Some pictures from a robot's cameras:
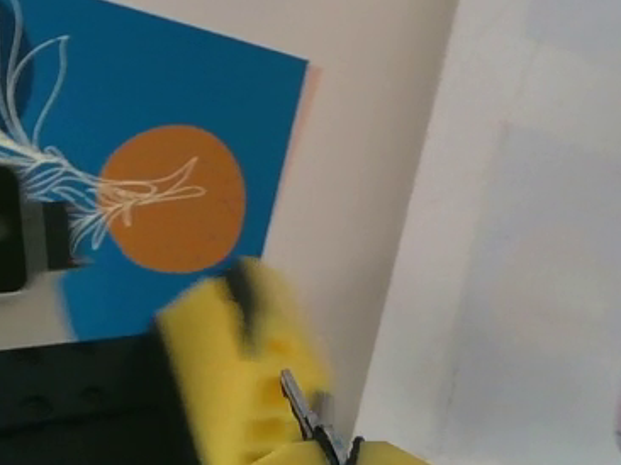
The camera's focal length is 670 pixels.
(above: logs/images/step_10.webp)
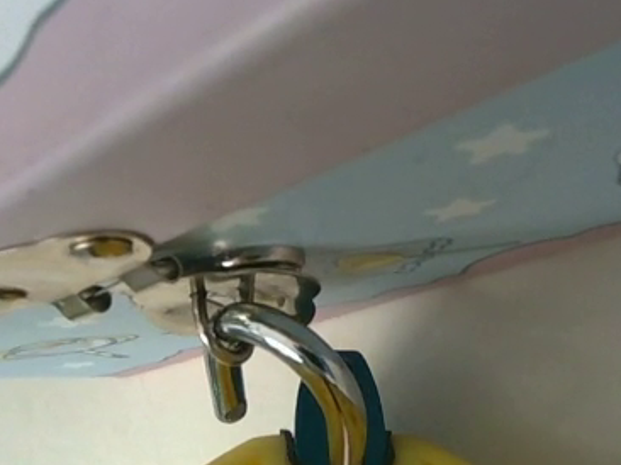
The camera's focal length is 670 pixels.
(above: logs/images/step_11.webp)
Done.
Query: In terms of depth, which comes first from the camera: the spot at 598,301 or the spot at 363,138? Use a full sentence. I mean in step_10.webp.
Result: Out of the spot at 598,301 and the spot at 363,138, closest to the camera is the spot at 598,301.
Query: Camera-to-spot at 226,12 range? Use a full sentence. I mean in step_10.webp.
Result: Along the camera's viewing axis, the spot at 226,12 is 738 mm out.
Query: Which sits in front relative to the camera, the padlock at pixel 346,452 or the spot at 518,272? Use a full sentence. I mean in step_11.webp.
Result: Of the padlock at pixel 346,452 and the spot at 518,272, the shallower in depth is the padlock at pixel 346,452.
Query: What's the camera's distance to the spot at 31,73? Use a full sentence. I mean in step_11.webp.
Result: The distance between the lens and the spot at 31,73 is 51 mm.
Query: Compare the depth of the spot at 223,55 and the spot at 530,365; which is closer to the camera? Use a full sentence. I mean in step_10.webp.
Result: Comparing how far the spot at 223,55 and the spot at 530,365 are from the camera, the nearer is the spot at 530,365.
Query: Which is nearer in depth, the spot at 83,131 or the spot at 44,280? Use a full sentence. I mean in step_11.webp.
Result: For the spot at 83,131 versus the spot at 44,280, closer to the camera is the spot at 83,131.
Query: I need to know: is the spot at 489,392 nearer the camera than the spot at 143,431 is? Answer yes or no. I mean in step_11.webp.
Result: Yes
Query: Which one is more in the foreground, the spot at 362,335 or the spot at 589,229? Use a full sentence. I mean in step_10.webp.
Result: When the spot at 362,335 and the spot at 589,229 are compared by distance to the camera, the closer is the spot at 589,229.
